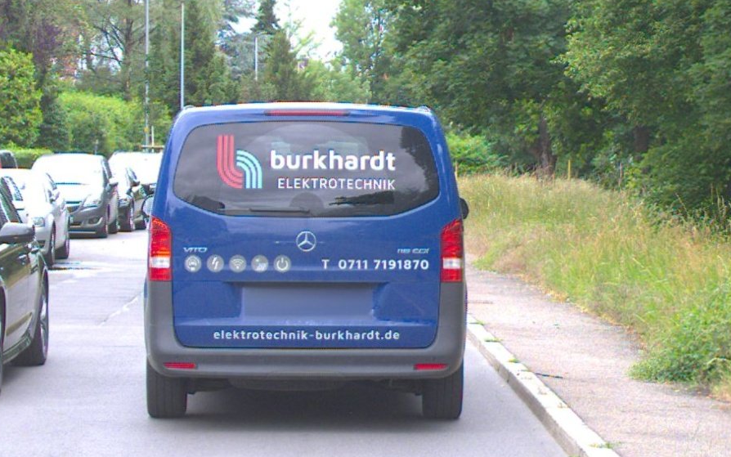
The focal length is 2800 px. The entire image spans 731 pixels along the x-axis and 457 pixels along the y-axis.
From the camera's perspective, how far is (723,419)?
16.5 meters

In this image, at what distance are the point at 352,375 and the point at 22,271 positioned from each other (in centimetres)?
402

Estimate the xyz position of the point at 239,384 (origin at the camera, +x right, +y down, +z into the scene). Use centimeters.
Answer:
(-69, 84, 1520)

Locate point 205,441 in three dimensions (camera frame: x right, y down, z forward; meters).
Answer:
(-0.88, 1.17, 15.50)

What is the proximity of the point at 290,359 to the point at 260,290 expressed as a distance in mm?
406

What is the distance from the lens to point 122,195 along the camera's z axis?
53802 millimetres

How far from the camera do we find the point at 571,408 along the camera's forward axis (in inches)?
661

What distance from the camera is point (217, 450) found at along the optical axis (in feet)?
49.4

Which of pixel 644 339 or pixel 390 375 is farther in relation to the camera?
pixel 644 339

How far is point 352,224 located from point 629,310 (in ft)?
36.8

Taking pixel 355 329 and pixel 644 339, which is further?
pixel 644 339

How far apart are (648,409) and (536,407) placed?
96 cm

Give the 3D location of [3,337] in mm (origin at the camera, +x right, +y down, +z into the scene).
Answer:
(-2261, 676, 17504)

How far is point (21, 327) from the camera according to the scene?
59.7 ft

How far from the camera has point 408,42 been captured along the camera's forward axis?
55700mm

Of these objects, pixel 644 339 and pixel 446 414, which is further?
pixel 644 339

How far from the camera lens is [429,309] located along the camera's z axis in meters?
15.2

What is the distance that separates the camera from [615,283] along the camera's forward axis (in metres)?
28.3

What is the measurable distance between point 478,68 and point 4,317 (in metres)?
37.1

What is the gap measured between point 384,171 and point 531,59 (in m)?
39.2

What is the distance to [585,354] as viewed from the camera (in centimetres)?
2240
